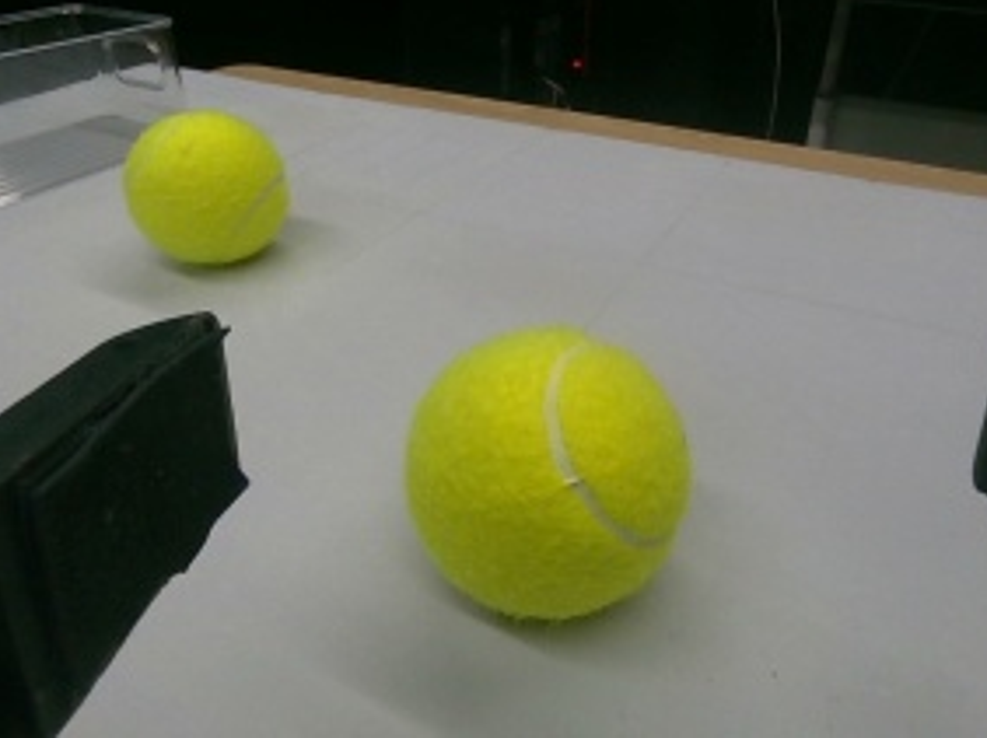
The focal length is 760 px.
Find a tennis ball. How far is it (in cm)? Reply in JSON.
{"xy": [551, 463], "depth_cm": 14.9}
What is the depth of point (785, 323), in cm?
29.8
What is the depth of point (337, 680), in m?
0.17
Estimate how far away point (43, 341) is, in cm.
28.7
